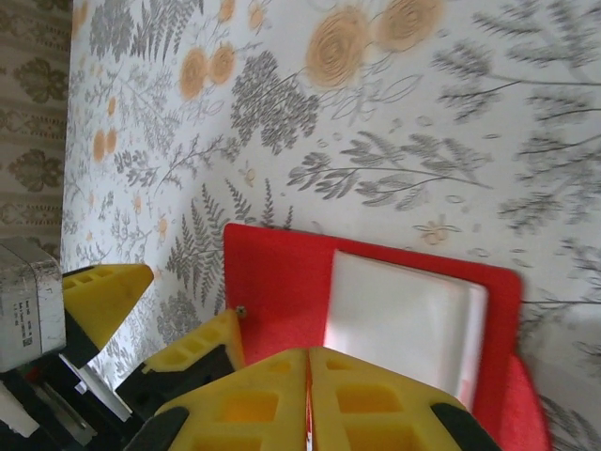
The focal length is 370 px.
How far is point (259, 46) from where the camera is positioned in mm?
236

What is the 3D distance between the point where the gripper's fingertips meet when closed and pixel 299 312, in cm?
11.2

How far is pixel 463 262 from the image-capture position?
0.146 metres

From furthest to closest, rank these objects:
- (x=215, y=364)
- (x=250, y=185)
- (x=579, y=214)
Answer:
1. (x=250, y=185)
2. (x=215, y=364)
3. (x=579, y=214)

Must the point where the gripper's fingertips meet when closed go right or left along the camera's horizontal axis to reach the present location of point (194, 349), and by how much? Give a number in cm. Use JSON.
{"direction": "left", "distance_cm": 5.7}

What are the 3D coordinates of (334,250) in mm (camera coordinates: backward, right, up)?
(-186, 16, -13)

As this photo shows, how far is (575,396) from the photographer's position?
0.397ft

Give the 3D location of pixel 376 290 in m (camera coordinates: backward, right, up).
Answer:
(-0.166, 0.033, -0.030)

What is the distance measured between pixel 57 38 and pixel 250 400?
718mm

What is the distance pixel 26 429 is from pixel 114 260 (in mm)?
262

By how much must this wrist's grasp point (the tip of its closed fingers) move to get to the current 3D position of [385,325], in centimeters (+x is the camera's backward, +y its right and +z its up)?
(-7.2, 3.6, -1.0)

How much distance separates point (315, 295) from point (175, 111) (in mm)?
211

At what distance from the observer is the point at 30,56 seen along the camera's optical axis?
22.01 inches

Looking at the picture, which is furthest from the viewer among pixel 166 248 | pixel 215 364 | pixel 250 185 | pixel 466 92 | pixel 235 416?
pixel 166 248

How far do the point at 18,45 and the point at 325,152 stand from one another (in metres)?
0.610

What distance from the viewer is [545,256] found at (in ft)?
0.418

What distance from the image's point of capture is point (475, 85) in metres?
0.145

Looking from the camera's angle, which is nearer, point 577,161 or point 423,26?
point 577,161

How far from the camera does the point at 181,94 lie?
0.996 ft

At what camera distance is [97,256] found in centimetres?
43.7

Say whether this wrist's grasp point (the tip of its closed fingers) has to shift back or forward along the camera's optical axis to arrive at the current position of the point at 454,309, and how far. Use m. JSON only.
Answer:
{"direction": "forward", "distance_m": 0.053}

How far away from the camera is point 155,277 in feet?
1.087

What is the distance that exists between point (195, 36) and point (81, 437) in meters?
0.276

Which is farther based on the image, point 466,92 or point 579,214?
point 466,92

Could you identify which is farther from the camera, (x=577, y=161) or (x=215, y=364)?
(x=215, y=364)

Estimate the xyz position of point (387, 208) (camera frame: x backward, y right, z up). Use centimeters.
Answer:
(-17.1, 3.9, 0.8)

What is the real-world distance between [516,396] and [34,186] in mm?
688
